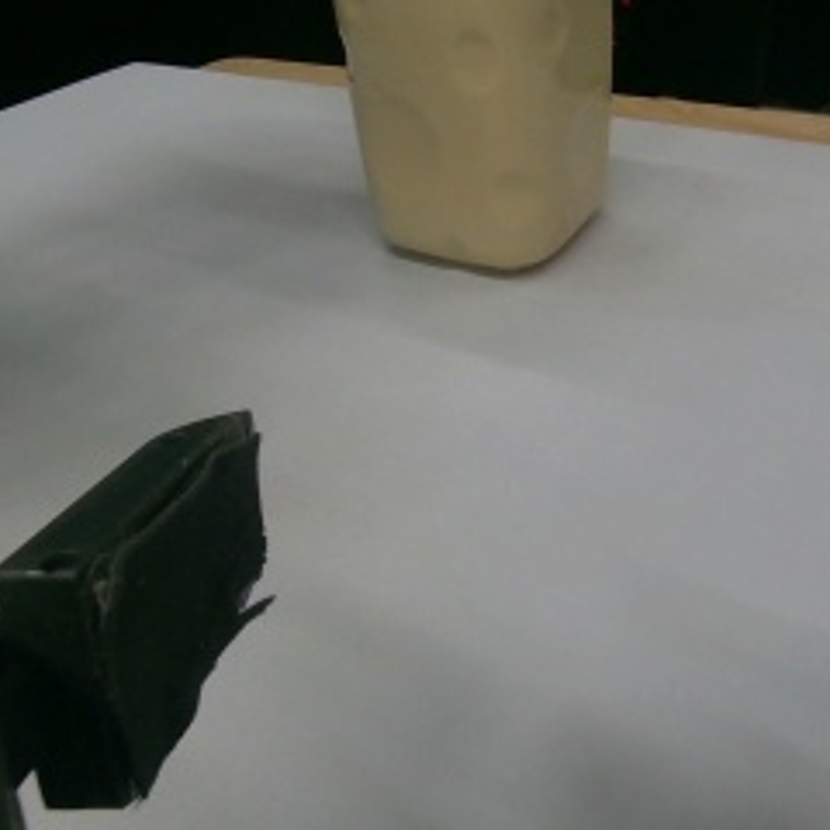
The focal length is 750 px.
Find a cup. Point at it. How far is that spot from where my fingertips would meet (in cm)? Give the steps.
Where the fingertips would meet: pixel (549, 458), depth ≈ 11.2 cm
Cup: pixel (482, 133), depth ≈ 25.6 cm
Ahead = object depth - fingertip depth = 25.6 - 11.2 = 14.4 cm
Right of the fingertips ≈ -1.1 cm
Down from the fingertips ≈ -10.2 cm
Distance = sqrt(ahead^2 + right^2 + down^2) = sqrt(14.4^2 + (-1.1)^2 + (-10.2)^2) = 17.7 cm
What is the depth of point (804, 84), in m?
1.52
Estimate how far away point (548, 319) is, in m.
0.27
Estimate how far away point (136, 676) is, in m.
0.07
